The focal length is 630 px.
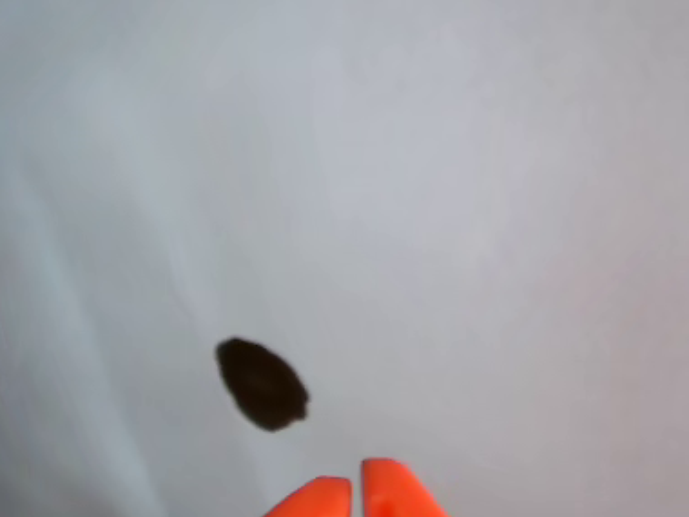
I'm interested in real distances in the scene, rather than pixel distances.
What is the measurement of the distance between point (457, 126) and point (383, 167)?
0.054ft

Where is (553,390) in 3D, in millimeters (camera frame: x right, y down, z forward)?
(35, 22, 109)

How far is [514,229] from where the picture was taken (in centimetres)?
10.5

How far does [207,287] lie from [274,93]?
0.05 metres

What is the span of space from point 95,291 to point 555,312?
12.2 centimetres

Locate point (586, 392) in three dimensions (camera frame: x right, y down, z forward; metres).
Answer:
(0.040, 0.022, 0.106)

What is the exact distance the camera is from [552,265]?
103 mm

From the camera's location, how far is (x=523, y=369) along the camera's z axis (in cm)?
11.1

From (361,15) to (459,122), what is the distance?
27 mm

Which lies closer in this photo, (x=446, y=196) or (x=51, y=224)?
(x=446, y=196)

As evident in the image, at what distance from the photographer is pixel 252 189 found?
134 mm

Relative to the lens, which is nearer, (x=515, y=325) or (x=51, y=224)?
(x=515, y=325)

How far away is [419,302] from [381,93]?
39mm

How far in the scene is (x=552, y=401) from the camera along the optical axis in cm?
11.0

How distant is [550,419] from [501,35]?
6.5 cm

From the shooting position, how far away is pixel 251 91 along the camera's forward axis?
0.419 feet

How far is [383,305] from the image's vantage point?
0.12 m

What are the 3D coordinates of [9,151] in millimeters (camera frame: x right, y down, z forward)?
(-94, -30, 176)

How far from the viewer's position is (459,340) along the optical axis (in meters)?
0.12

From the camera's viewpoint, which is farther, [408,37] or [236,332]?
[236,332]

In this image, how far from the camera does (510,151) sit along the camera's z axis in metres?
0.10
